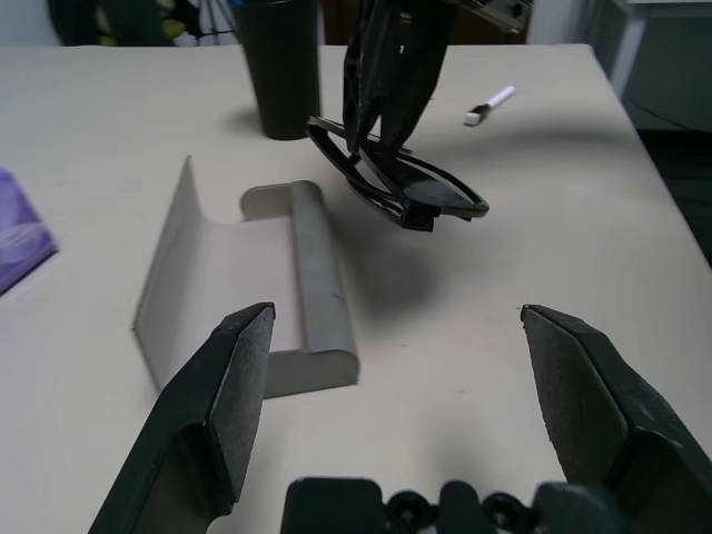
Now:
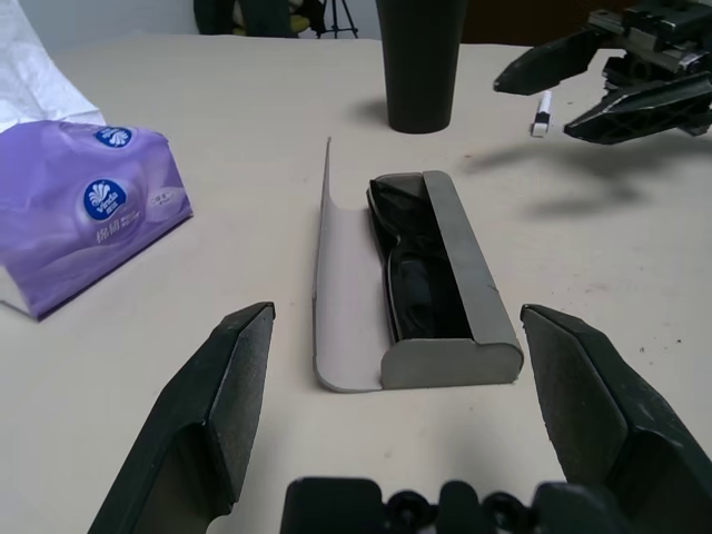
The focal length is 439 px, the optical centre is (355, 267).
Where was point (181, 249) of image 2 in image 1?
[47, 288]
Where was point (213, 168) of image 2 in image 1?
[79, 196]
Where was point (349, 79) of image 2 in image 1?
[223, 88]
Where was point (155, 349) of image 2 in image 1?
[21, 400]
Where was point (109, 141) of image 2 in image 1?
out of view
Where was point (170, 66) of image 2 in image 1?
[23, 83]
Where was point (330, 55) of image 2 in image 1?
[203, 63]
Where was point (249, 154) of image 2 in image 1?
[119, 176]
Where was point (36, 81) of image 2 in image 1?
out of view
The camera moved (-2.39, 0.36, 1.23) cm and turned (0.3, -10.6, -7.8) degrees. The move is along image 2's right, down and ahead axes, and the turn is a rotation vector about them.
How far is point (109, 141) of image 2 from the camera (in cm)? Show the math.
Same point in image 1: out of view, so can't triangulate
Depth ≈ 25.5 cm
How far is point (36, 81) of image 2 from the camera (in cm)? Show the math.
Same point in image 1: out of view, so can't triangulate
Depth ≈ 26.1 cm
